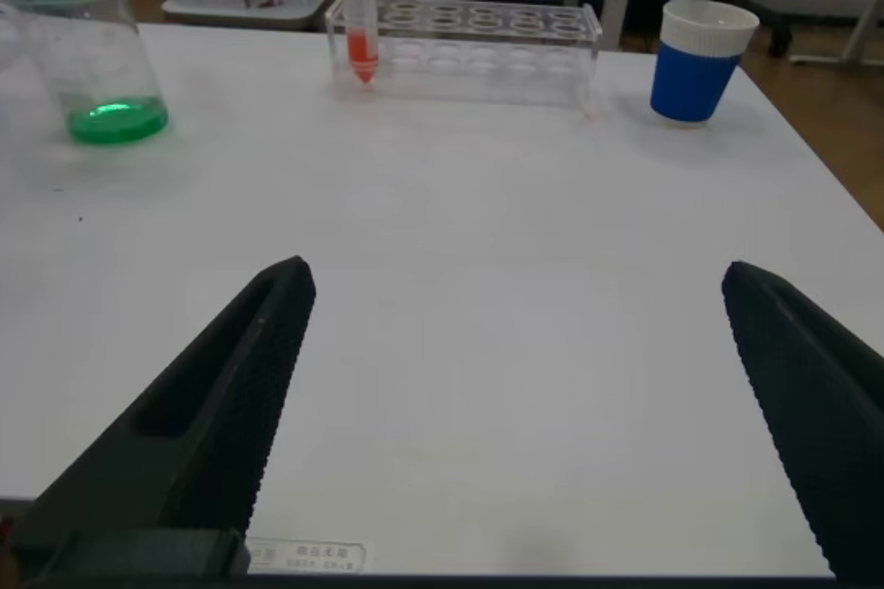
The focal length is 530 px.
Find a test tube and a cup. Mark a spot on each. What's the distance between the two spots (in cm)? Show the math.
Test tube: at (360, 31), depth ≈ 46.1 cm
Cup: at (706, 26), depth ≈ 42.6 cm
Gap in the image plane ≈ 28.7 cm
Depth gap = 46.1 − 42.6 = 3.5 cm
Total distance = √(gap in the image plane² + depth gap²) = √(28.7² + 3.5²) = 28.9 cm
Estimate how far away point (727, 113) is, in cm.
52.1
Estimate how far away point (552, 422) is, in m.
0.260
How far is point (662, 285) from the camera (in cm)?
33.6
